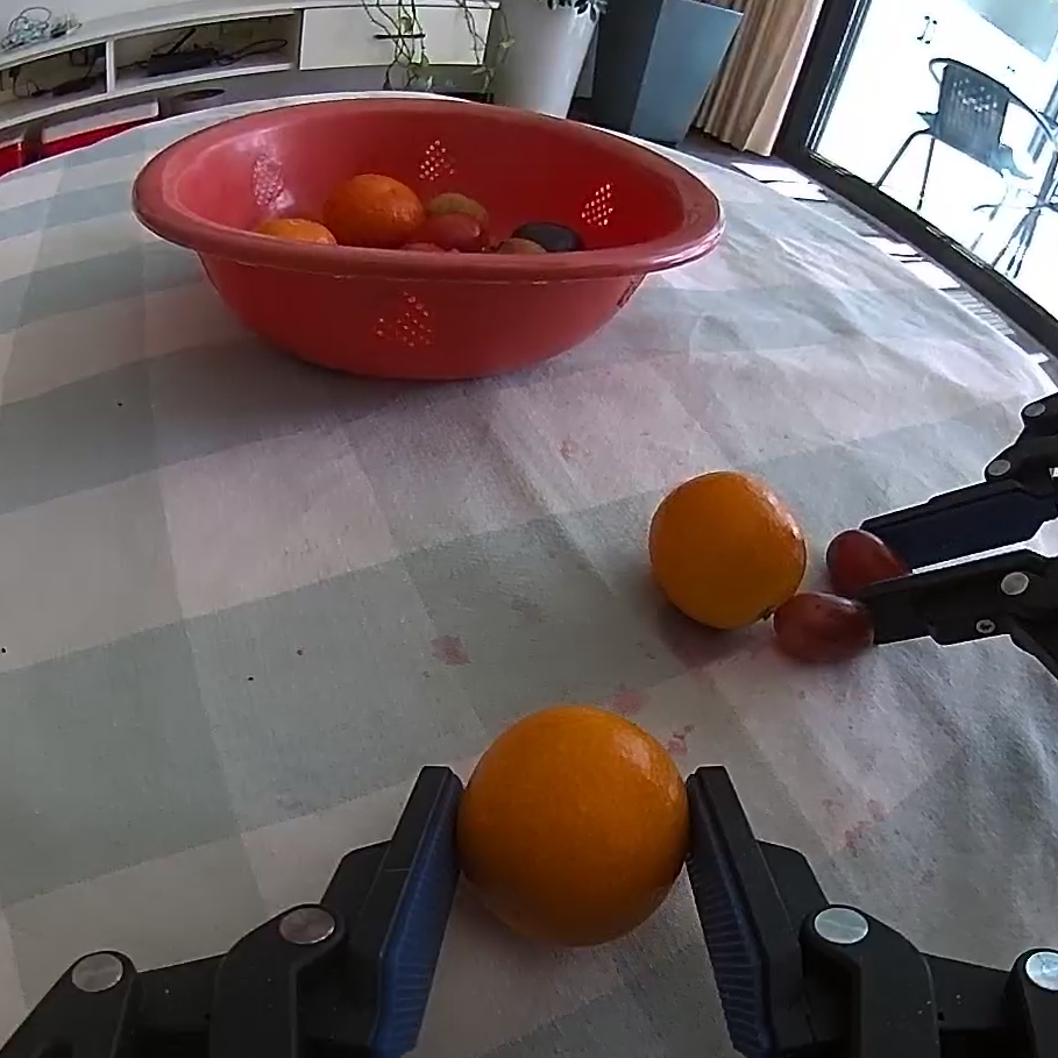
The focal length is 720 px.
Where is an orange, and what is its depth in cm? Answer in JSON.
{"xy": [574, 824], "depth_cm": 10.0}
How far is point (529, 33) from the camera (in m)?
1.528
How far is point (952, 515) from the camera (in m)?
0.178
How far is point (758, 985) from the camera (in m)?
0.071
